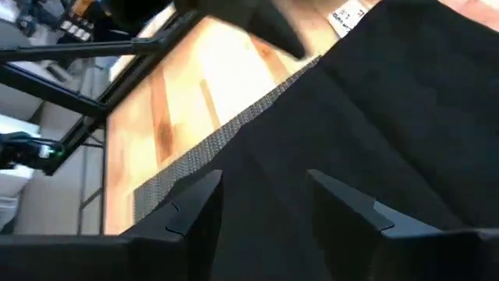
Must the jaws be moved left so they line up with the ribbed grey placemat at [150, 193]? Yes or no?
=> yes
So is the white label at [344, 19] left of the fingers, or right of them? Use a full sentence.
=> Relative to the gripper, the white label at [344, 19] is on the right.
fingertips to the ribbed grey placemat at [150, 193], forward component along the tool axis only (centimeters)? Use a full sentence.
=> For the fingertips to be even with the ribbed grey placemat at [150, 193], the arm must advance 24.8 centimeters.
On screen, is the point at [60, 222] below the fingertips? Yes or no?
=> Yes.
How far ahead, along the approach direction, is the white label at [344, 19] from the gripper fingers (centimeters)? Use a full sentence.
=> Along the tool axis, the white label at [344, 19] sits beyond the tool tip by 22.4 centimeters.
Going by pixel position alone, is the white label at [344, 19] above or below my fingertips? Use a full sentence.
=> In the shot, the white label at [344, 19] is above the fingertips.
